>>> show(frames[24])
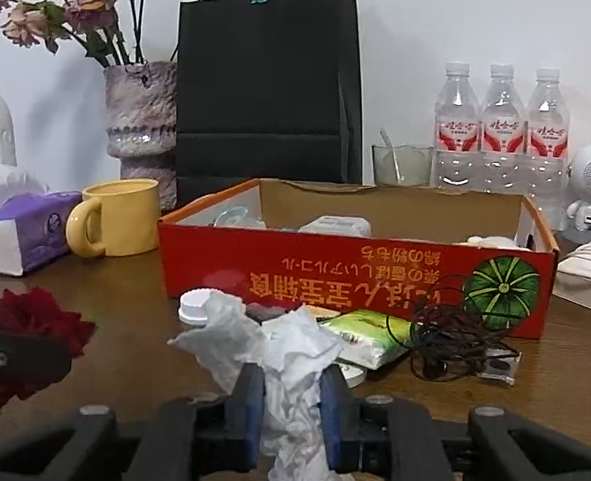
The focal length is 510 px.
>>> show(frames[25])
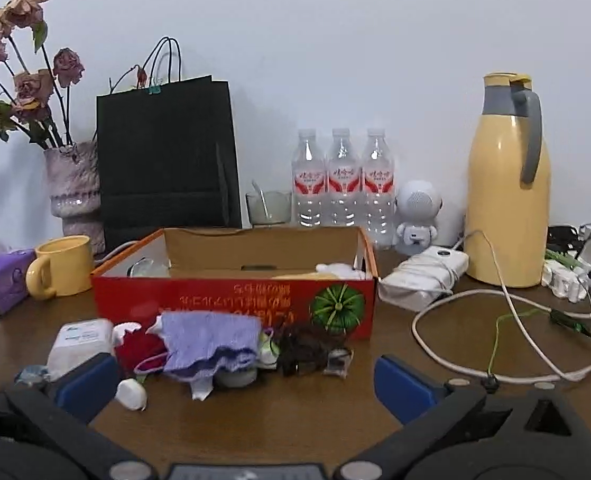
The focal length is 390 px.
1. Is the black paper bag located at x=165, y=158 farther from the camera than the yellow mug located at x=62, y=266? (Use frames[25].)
Yes
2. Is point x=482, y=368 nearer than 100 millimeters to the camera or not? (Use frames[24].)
No
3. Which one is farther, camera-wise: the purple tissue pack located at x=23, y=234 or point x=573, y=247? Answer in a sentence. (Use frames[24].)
Between the purple tissue pack located at x=23, y=234 and point x=573, y=247, the one lying at greater depth is point x=573, y=247.
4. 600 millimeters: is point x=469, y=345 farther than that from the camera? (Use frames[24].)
No
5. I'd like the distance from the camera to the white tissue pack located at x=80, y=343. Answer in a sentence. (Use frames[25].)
The camera sees the white tissue pack located at x=80, y=343 at a depth of 322 millimeters.
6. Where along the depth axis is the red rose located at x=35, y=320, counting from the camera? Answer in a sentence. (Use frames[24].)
Along the camera's viewing axis, the red rose located at x=35, y=320 is 199 millimeters out.
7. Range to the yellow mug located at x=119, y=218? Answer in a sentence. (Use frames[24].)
From where the picture was taken, the yellow mug located at x=119, y=218 is about 563 millimeters away.
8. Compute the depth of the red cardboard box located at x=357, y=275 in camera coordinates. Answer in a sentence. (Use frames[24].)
The red cardboard box located at x=357, y=275 lies at roughly 384 millimeters from the camera.
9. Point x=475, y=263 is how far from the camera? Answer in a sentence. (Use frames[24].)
Point x=475, y=263 is at a depth of 352 millimeters.
